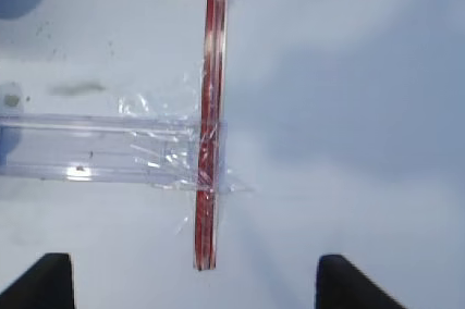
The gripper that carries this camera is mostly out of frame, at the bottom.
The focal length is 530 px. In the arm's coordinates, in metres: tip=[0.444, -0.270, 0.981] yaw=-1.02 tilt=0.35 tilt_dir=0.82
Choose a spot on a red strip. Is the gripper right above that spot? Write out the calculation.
Red strip: at (216, 24)
Spot straight below the gripper: (223, 195)
Offset right in the image ≈ -0.005 m
Offset up in the image ≈ 0.093 m
Image right, in the arm's axes = (cos(yaw), sin(yaw)) = (cos(-1.02), sin(-1.02)) = (0.523, -0.852)
Image up, in the arm's axes = (-sin(yaw), cos(yaw)) = (0.852, 0.523)
Move = offset right * image right + offset up * image up = -0.005 * (0.523, -0.852) + 0.093 * (0.852, 0.523) = (0.077, 0.053) m
New position = tip + move = (0.444, -0.270) + (0.077, 0.053) = (0.521, -0.217) m
Distance to move = sqrt(0.077^2 + 0.053^2) = 0.093 m
Lined up (within 0.02 m)? 0.093 >= 0.02, so no
